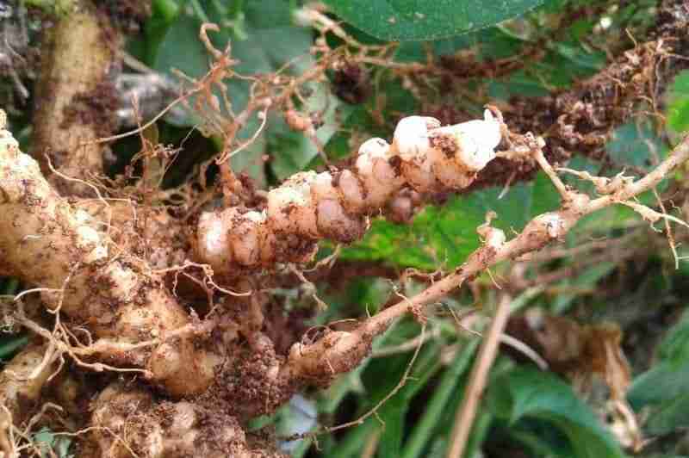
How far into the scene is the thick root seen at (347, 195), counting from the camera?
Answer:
Approximately 0.300 m.
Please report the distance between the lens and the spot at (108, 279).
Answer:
Approximately 0.314 m.
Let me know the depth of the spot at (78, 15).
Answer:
Approximately 0.369 m.
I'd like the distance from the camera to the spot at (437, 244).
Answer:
Approximately 0.416 m.
